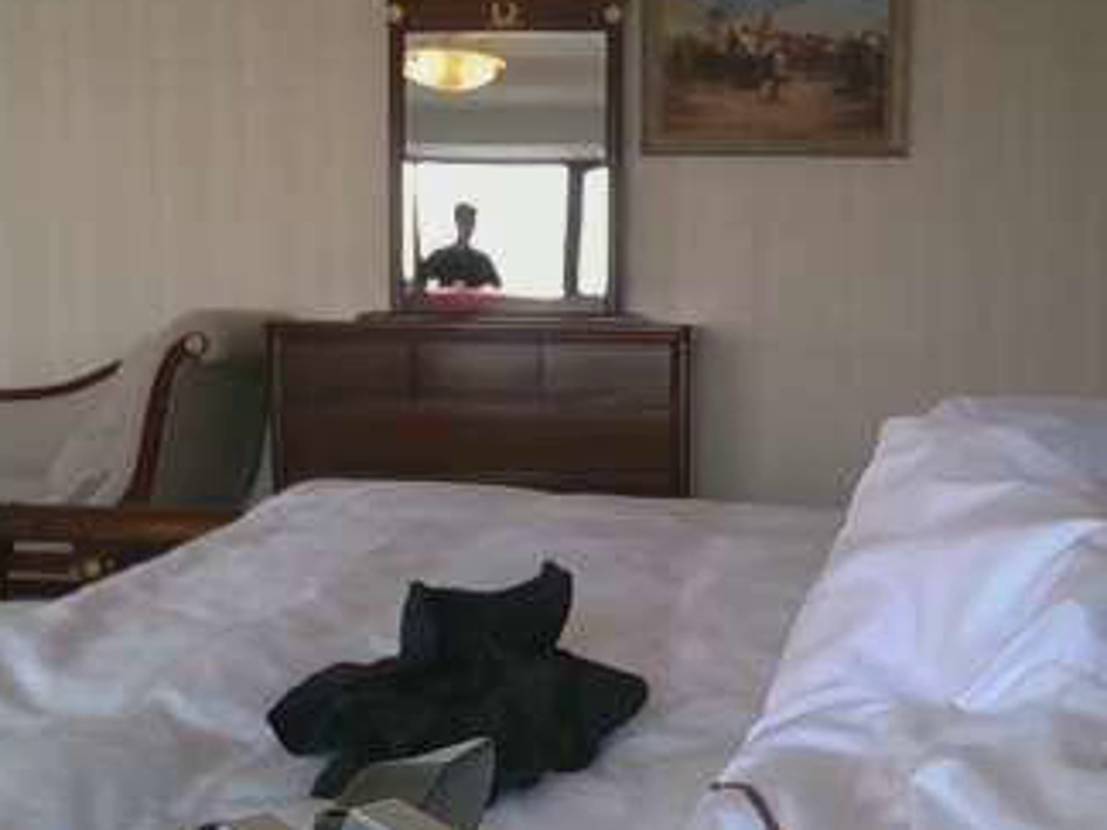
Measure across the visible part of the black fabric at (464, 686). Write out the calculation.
Physical size ≈ 26.6 cm
Edge pixels: (270, 720), (600, 663)
Apparent size = √((600 - 270)² + (720 - 663)²) = 335 px
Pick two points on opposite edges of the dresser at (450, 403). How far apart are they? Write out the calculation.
Physical size ≈ 113.0 cm
Edge pixels: (270, 400), (687, 407)
Apparent size = √((687 - 270)² + (407 - 400)²) = 417 px
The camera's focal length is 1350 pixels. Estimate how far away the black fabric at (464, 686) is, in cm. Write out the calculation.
Distance = focal length × physical size / apparent size = 1350 × 26.6 / 335 = 107.2 cm
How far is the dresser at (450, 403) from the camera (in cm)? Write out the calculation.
Distance = focal length × physical size / apparent size = 1350 × 113.0 / 417 = 365.8 cm
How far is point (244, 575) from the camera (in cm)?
147.1
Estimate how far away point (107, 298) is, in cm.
409.7
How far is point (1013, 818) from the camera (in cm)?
47.3
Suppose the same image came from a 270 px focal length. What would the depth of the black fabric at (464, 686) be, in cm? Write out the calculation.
Distance = focal length × physical size / apparent size = 270 × 26.6 / 335 = 21.4 cm
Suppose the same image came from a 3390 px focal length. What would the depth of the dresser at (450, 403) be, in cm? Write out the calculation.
Distance = focal length × physical size / apparent size = 3390 × 113.0 / 417 = 918.6 cm
